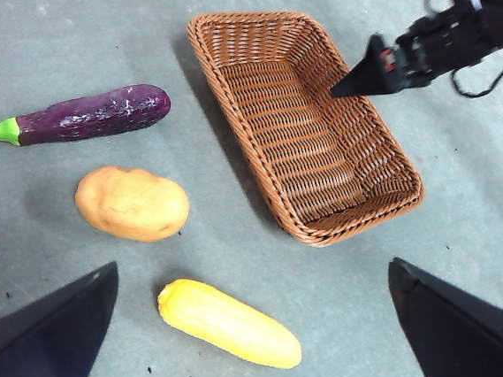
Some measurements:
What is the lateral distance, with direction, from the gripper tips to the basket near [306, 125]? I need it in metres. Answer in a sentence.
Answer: The sideways correction needed to align the end effector with the basket near [306, 125] is 0.066 m right.
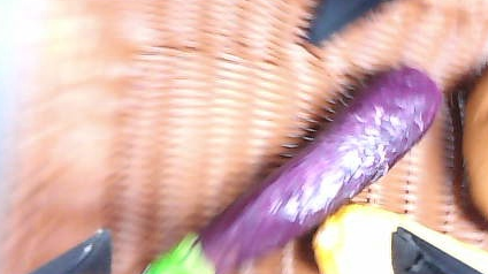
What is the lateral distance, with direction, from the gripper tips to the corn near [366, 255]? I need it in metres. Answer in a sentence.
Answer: The sideways correction needed to align the end effector with the corn near [366, 255] is 0.052 m right.
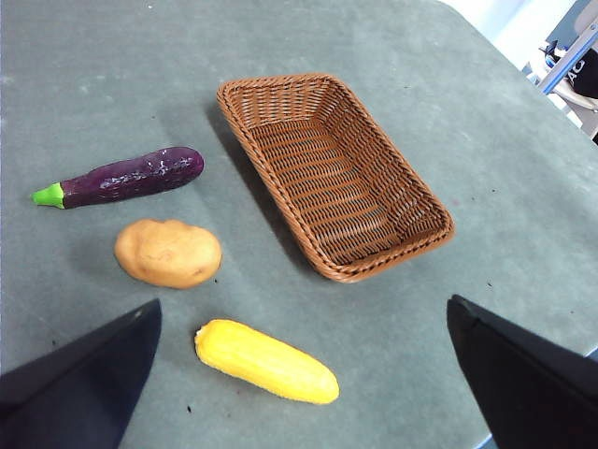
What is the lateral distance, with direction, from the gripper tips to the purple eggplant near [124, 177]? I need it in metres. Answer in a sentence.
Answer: The sideways correction needed to align the end effector with the purple eggplant near [124, 177] is 0.186 m left.
